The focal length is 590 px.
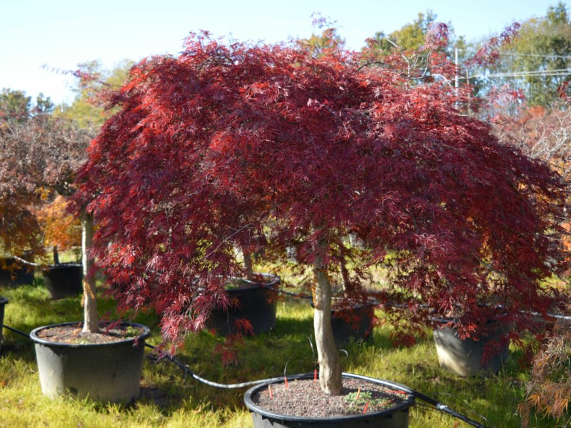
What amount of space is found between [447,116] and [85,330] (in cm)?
364

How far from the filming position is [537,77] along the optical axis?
75.3 feet

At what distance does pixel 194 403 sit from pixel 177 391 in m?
0.39

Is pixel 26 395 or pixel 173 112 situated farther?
pixel 26 395

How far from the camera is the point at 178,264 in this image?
10.4ft

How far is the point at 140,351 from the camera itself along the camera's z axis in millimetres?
4917

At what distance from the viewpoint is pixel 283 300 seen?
4.43m

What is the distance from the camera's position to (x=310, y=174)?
9.13ft

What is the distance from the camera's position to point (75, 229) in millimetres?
9345

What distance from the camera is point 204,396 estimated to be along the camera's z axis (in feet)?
16.2

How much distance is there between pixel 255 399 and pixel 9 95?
39.5 metres

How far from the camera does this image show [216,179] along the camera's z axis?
117 inches

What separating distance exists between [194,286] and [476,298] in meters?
2.03

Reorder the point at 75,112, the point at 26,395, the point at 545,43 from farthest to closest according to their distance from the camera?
the point at 75,112 > the point at 545,43 > the point at 26,395

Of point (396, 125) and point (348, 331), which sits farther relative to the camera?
point (348, 331)

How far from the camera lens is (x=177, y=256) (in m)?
3.13

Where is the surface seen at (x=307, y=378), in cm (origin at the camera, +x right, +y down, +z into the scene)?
(15, 113, 402)

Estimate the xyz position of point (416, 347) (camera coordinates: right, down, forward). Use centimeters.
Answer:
(134, 137, 603)

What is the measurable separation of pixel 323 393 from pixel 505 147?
1847 mm

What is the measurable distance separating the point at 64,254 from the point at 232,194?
12124 mm

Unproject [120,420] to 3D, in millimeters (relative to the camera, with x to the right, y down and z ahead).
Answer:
(-1236, 1544, 4386)

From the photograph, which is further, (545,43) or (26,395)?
(545,43)

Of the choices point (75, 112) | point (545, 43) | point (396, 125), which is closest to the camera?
point (396, 125)
